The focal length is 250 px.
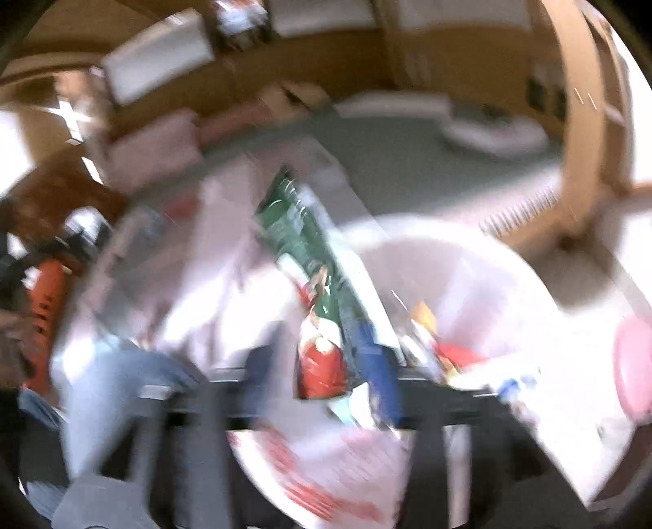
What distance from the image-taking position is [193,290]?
35.6 cm

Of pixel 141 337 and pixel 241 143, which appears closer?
pixel 141 337

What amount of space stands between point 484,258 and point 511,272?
0.031m

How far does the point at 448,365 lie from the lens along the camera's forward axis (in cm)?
22.4

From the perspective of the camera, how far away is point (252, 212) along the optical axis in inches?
18.92

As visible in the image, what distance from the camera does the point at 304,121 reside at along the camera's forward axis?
957 millimetres

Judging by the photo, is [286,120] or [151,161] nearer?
[151,161]

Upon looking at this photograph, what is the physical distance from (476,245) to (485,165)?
397 mm

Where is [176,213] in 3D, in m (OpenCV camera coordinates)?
(-0.398, -0.140, 0.588)

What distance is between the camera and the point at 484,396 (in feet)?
0.218

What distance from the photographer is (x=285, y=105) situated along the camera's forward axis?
3.385 feet

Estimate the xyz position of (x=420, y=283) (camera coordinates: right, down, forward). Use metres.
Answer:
(0.106, 0.020, 0.259)

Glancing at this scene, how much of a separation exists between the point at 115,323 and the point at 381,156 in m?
0.671

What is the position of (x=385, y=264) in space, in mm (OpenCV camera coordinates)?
(64, 0, 252)

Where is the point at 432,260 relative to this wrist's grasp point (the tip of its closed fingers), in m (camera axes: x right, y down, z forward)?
(0.111, -0.041, 0.111)

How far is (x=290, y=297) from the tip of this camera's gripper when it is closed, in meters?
0.106

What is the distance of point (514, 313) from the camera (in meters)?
0.180

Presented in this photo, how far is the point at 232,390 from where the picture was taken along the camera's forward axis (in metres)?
0.071

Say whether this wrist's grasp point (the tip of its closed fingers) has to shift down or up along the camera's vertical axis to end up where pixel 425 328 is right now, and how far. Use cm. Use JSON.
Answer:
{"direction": "down", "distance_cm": 3.6}

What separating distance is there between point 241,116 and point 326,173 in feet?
2.745

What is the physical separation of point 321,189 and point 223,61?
134.2 cm

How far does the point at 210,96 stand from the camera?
45.39 inches

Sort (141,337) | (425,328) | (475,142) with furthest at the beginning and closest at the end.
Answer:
(475,142) > (141,337) > (425,328)

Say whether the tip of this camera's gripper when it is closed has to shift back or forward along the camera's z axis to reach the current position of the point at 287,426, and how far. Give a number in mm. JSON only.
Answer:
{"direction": "forward", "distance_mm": 66}

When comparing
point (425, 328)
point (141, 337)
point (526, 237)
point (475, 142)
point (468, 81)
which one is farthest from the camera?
point (468, 81)

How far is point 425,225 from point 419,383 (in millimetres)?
191

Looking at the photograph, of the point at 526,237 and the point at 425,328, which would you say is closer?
the point at 425,328
